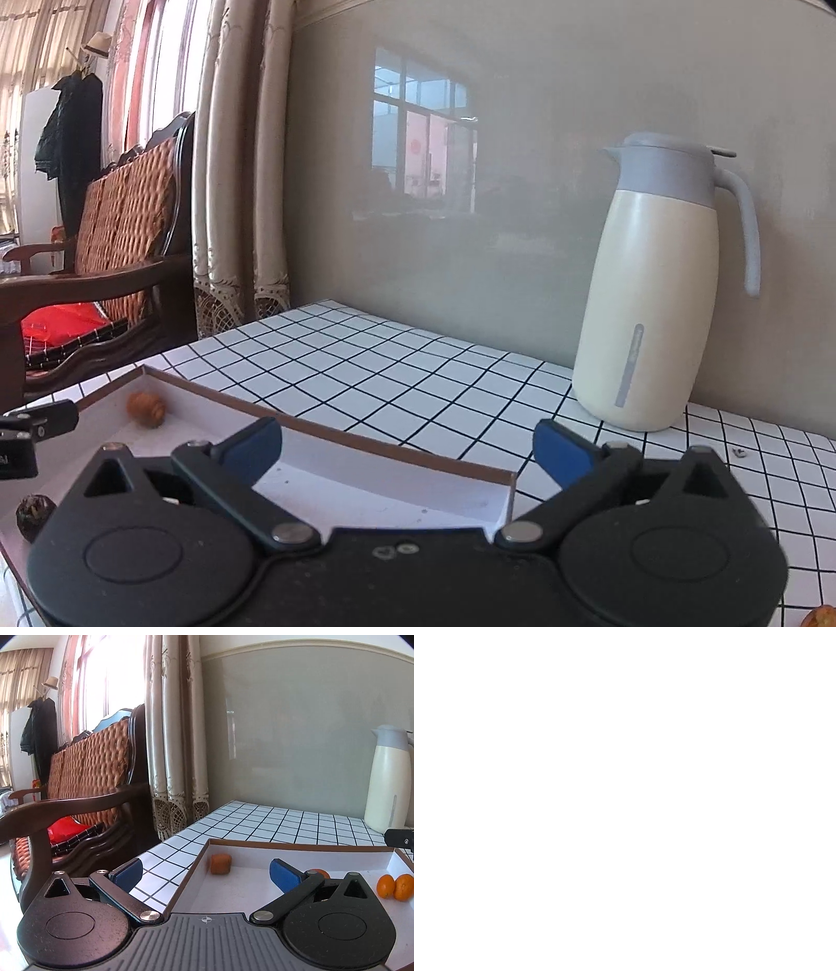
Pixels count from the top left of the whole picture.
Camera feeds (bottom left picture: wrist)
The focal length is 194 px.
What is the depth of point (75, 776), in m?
0.98
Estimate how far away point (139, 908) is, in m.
0.07
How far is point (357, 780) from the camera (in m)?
0.42
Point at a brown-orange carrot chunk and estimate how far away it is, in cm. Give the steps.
Pixel: (220, 863)
Endpoints: (220, 874), (221, 853)
Span in pixels = sqrt((221 - 220)^2 + (874 - 853)^2) = 21 px
Physical span: about 3.0 cm
Distance from the camera = focal length * physical span / span in pixels = 194 * 3.0 / 21 = 27.7 cm
